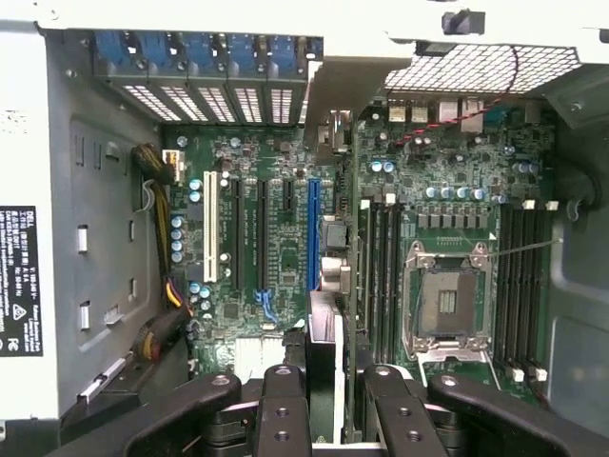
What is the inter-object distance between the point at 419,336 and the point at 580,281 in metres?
0.134

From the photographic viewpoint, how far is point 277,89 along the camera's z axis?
0.676 feet

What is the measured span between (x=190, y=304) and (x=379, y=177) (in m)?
0.186

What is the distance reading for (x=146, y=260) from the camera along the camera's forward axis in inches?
10.69

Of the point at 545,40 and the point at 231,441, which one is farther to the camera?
the point at 545,40

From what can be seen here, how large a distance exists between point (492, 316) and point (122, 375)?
29.0 cm

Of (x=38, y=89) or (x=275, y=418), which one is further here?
(x=38, y=89)

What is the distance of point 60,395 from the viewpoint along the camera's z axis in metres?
0.164

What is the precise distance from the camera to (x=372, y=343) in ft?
1.033

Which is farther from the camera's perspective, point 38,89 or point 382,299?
point 382,299

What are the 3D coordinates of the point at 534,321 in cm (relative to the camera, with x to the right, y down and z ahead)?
(20.1, 7.7, 32.2)

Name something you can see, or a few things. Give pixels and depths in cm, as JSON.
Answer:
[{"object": "gpu", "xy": [323, 362], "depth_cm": 12.1}, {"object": "square metal socket", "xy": [442, 305], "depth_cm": 31.9}, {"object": "motherboard", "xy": [276, 144], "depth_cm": 30.4}]

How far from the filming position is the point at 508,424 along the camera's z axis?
0.084 meters

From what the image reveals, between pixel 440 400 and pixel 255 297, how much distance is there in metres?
0.219

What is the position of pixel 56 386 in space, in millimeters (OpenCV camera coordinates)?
(-108, 67, 162)

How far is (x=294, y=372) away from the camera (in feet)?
0.355

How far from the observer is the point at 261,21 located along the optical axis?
151 millimetres

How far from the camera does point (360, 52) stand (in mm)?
92
